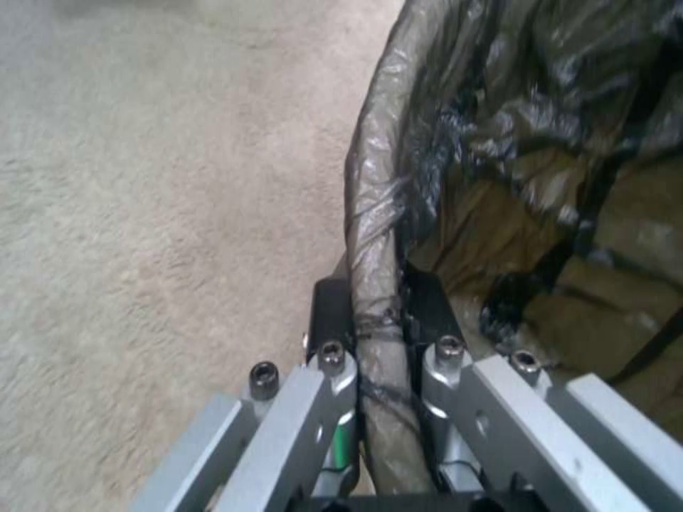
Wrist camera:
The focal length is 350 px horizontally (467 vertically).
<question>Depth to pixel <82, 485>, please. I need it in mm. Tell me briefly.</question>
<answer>From the lens, pixel <82, 485> is about 184 mm away.</answer>
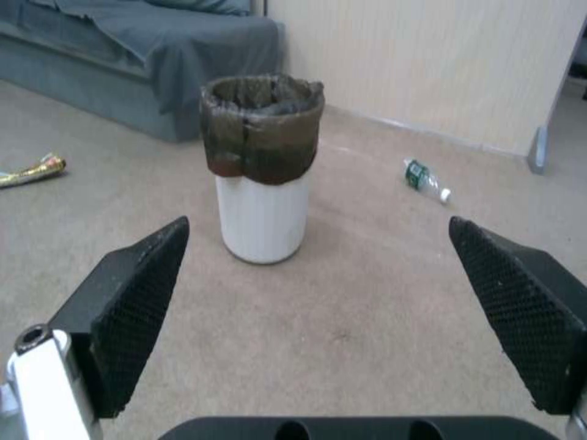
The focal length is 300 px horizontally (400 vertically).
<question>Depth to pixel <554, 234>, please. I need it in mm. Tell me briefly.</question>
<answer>From the lens, pixel <554, 234> is about 780 mm away.</answer>
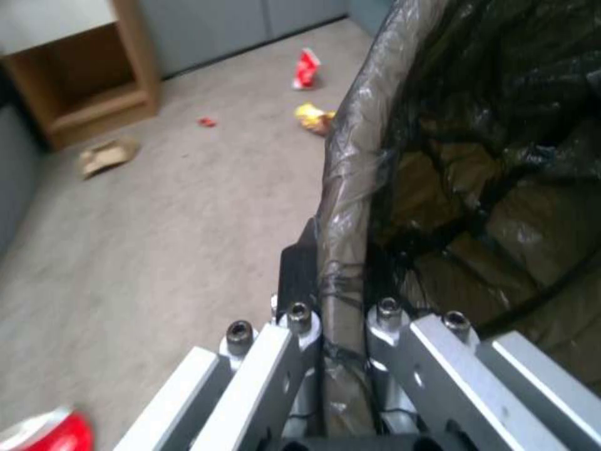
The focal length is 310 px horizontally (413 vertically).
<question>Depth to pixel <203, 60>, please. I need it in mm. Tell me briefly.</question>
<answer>From the lens, pixel <203, 60> is about 1398 mm away.</answer>
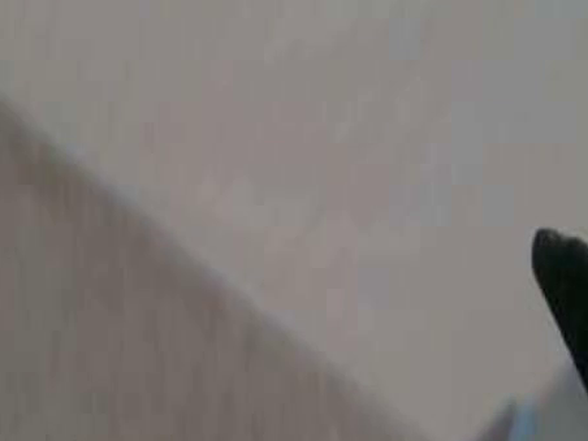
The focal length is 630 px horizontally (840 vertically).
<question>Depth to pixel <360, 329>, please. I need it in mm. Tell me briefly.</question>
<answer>From the lens, pixel <360, 329> is about 714 mm away.</answer>
